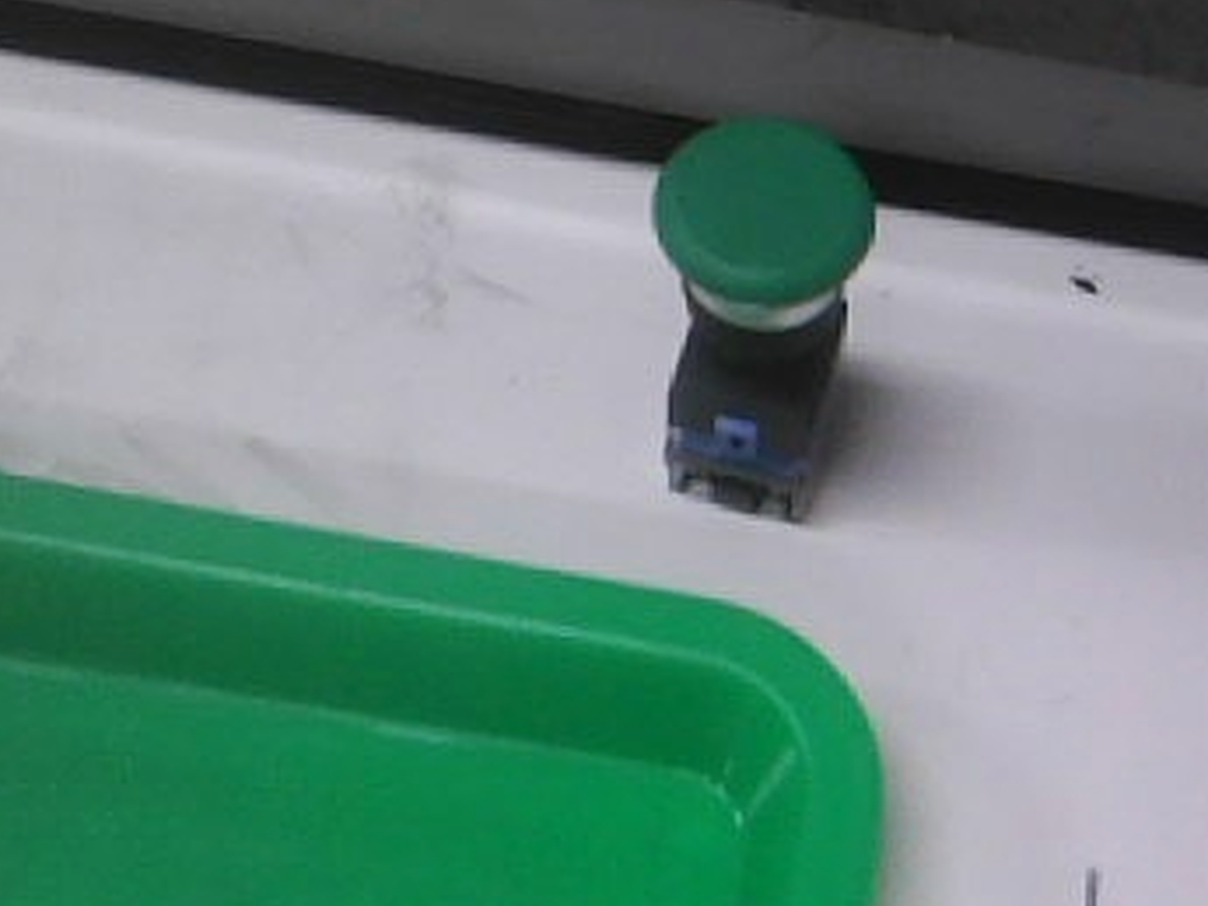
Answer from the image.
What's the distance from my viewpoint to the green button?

approximately 29.2 cm

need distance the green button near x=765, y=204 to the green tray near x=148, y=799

approximately 15.2 cm

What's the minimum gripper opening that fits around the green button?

approximately 3.7 cm

